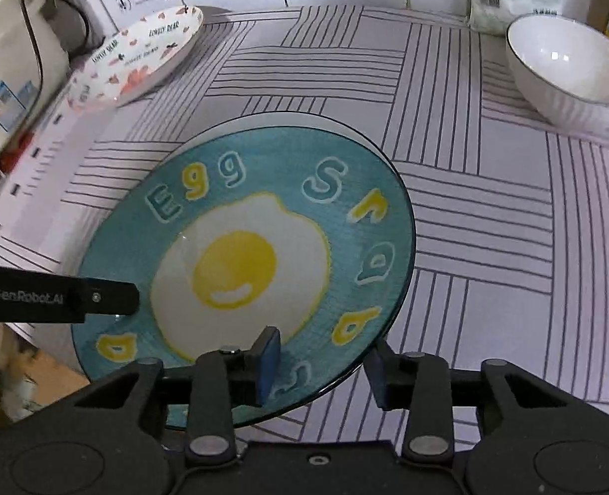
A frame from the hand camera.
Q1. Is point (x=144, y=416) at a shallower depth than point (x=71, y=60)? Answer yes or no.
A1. yes

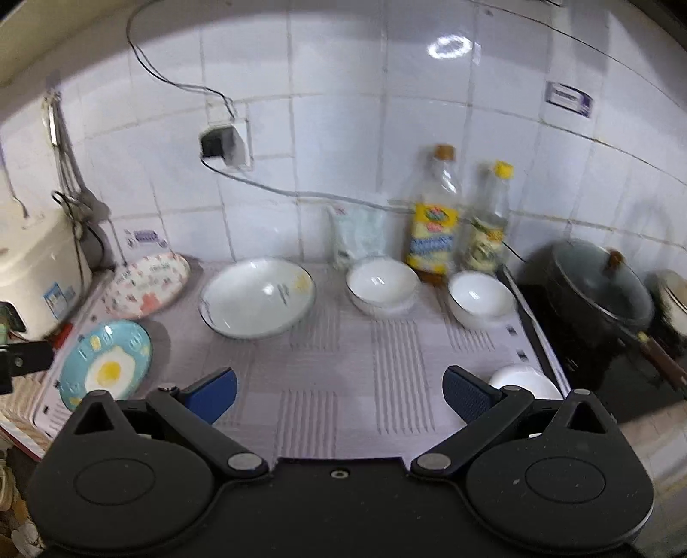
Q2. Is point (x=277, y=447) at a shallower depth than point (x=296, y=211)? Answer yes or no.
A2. yes

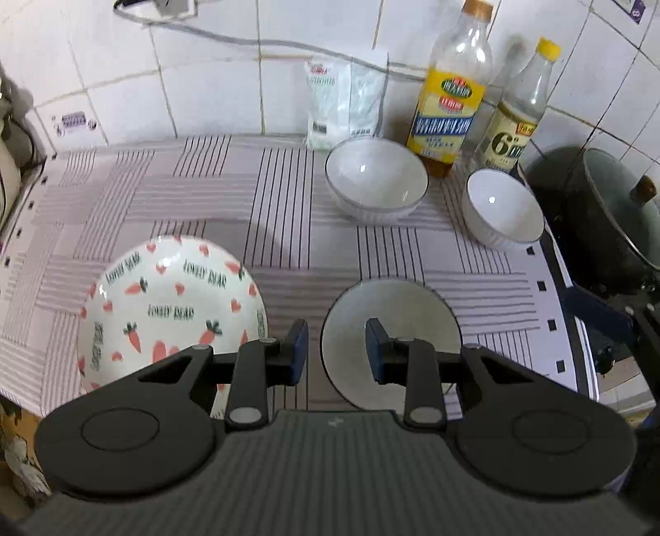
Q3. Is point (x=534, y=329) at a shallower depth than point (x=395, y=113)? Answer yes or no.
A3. yes

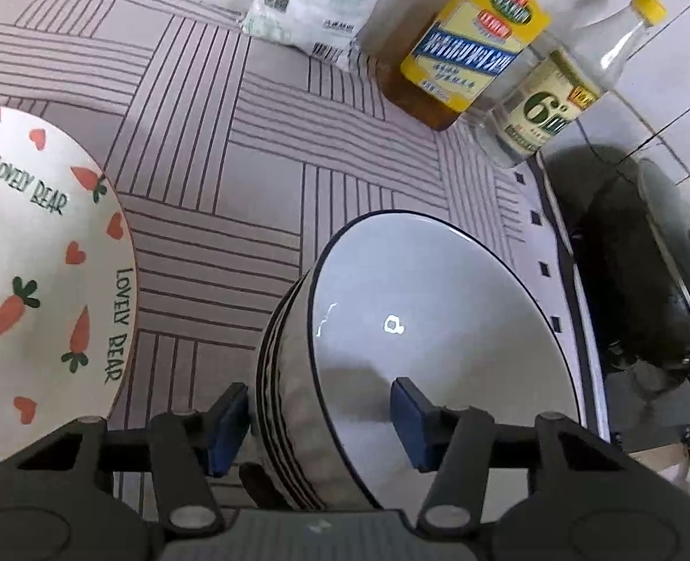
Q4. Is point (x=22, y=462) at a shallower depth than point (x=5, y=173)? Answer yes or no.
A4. yes

